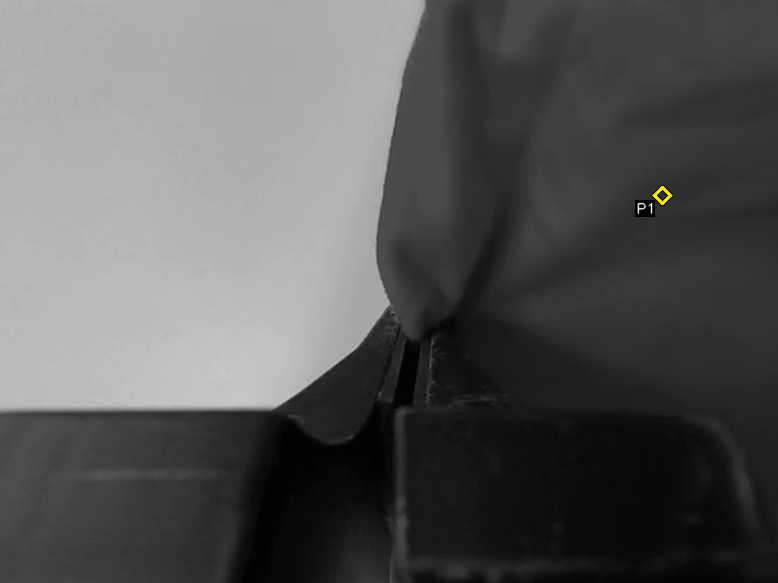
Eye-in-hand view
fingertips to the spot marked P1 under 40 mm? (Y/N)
N
